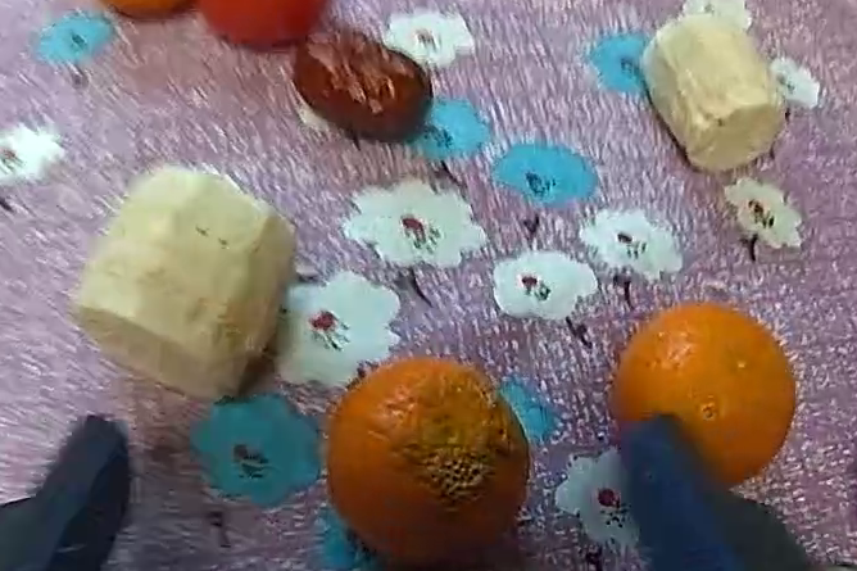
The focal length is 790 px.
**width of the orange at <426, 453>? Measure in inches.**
Approximately 1.2 in.

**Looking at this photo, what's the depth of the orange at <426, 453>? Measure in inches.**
Approximately 4.3 in.

